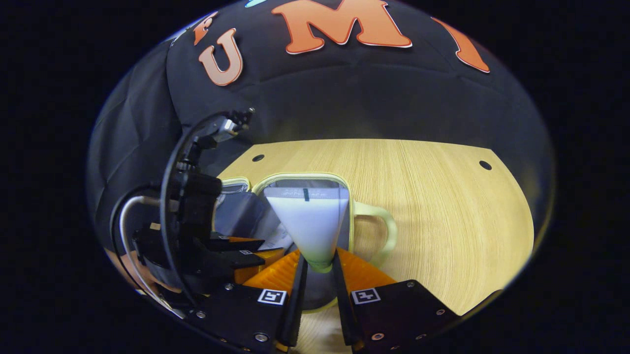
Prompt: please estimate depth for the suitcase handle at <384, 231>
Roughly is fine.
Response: 26 cm or so.

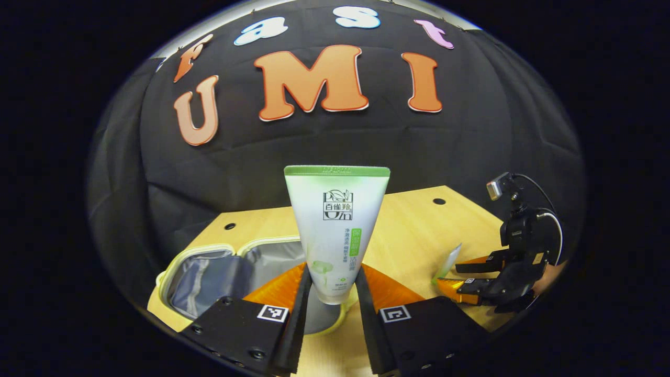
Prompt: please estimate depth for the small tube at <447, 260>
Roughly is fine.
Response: 23 cm or so.

